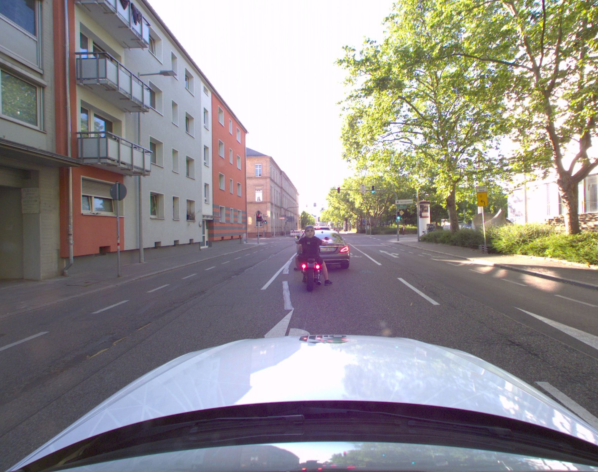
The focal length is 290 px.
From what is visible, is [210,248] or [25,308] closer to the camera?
[25,308]

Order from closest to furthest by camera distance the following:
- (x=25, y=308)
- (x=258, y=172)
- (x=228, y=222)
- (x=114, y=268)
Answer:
(x=25, y=308), (x=114, y=268), (x=228, y=222), (x=258, y=172)

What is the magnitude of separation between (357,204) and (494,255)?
45.8 meters

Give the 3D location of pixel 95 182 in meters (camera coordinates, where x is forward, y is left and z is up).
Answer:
(11.67, 7.84, 2.05)

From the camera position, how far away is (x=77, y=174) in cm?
1057

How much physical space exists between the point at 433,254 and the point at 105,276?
15.1 metres

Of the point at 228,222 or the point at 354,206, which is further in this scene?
the point at 354,206

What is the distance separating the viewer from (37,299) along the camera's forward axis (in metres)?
7.35

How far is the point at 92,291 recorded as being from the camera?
835 centimetres

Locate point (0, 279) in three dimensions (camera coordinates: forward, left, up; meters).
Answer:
(9.70, 9.23, -1.31)

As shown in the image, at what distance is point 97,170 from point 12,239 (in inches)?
133

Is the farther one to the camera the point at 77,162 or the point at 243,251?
the point at 243,251

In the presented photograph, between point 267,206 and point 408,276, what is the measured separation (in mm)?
41684

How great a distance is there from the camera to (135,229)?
13.6m

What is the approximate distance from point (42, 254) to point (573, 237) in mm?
18033

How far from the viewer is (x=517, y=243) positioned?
12362mm

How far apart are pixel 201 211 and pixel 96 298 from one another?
13745 mm

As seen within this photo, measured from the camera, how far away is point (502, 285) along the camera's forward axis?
23.5 ft

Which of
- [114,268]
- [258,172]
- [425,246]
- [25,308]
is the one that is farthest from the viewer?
[258,172]

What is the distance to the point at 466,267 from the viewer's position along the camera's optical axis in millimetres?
10377

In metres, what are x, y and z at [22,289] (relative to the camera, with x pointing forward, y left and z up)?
(8.36, 7.39, -1.42)

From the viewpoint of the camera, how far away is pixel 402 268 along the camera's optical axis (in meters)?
10.4

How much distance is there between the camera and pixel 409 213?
203 feet
